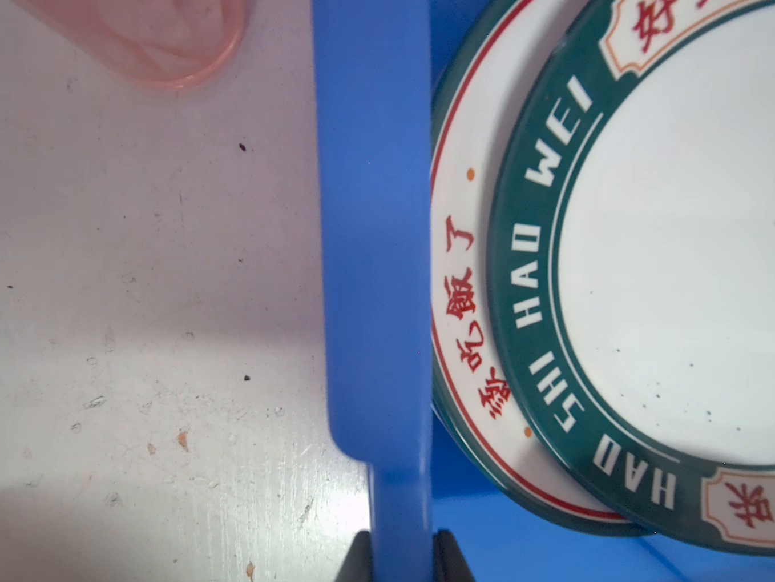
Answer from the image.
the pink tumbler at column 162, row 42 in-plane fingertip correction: left by 8.5 cm / up by 11.4 cm
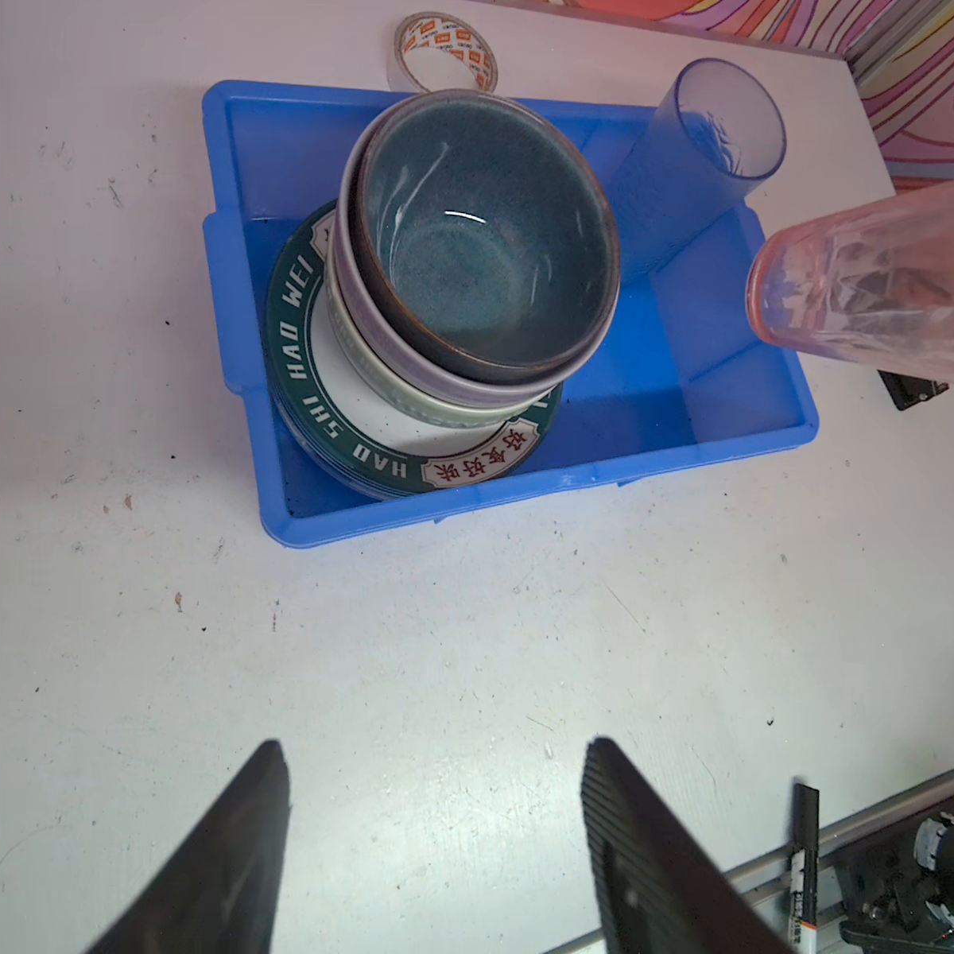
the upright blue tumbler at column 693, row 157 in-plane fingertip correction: right by 15.9 cm / up by 9.9 cm
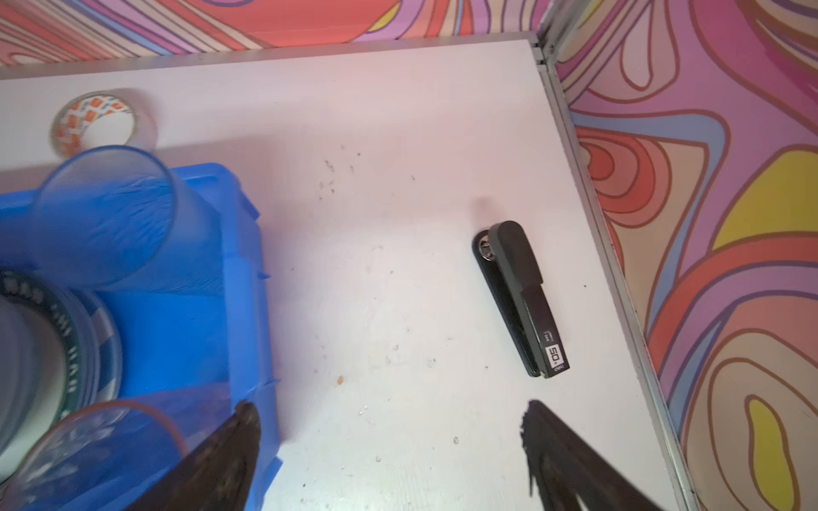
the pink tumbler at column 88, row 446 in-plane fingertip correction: left by 14.9 cm / down by 5.6 cm
